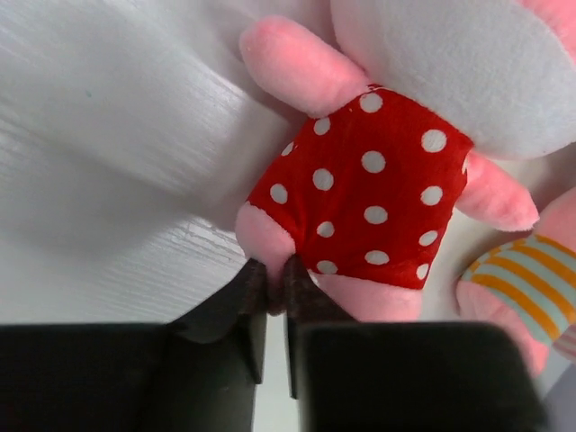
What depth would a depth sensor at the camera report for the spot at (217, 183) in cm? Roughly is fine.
Somewhere near 16 cm.
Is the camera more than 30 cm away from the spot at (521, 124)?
Nope
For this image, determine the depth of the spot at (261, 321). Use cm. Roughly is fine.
11 cm or so.
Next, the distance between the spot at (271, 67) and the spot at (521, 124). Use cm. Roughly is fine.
It comes to 8 cm.
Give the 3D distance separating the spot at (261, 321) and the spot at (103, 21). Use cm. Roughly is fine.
11 cm
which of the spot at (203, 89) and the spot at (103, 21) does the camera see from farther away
The spot at (203, 89), it's more distant.
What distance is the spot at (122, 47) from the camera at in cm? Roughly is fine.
About 12 cm.
